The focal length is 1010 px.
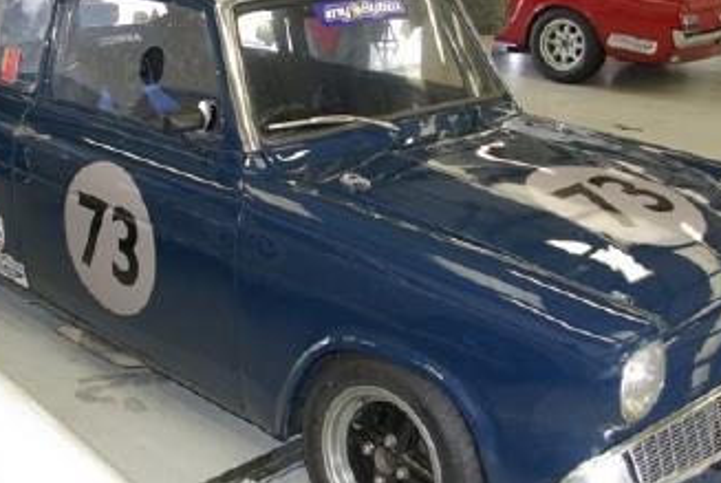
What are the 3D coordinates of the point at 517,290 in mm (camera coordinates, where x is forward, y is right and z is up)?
(2411, 363, -111)

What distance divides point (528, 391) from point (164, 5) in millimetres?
1723

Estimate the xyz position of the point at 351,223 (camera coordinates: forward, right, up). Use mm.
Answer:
(2678, -24, 48)

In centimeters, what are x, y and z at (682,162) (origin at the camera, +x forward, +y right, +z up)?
(361, 112, 28)

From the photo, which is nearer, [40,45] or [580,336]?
[580,336]

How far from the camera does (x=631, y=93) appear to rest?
9.10 metres

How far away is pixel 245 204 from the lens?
9.42 feet

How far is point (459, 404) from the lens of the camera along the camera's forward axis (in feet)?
8.11

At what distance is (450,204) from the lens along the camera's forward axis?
9.24 feet

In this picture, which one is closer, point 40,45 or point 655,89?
point 40,45

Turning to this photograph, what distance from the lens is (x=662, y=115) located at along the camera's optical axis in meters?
8.27

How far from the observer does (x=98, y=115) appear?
336 cm

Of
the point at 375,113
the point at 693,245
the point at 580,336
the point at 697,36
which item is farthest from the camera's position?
the point at 697,36

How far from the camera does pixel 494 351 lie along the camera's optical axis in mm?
2379

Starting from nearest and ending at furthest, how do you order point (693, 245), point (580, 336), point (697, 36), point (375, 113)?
1. point (580, 336)
2. point (693, 245)
3. point (375, 113)
4. point (697, 36)

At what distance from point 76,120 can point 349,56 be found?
3.15 feet

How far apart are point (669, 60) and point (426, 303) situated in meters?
7.04

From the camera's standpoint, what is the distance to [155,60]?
10.6ft

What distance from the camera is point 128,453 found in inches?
129

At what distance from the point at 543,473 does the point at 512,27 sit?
7746mm

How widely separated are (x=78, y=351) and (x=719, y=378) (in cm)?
240

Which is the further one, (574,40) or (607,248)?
(574,40)

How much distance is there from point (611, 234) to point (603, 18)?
21.9 feet
